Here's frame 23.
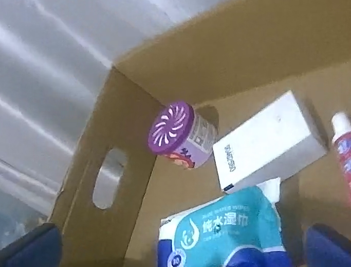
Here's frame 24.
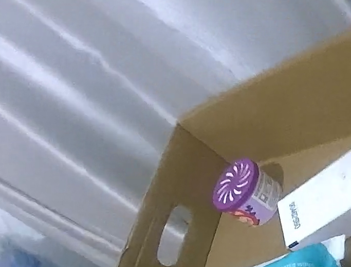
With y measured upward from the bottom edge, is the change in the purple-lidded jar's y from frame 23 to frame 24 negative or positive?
Negative.
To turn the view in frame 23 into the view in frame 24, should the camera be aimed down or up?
Up.
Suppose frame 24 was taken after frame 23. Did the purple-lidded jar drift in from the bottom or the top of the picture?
The top.
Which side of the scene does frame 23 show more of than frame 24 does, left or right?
Right.
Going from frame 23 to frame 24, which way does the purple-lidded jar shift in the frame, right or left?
Right.
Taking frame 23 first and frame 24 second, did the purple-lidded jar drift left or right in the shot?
Right.
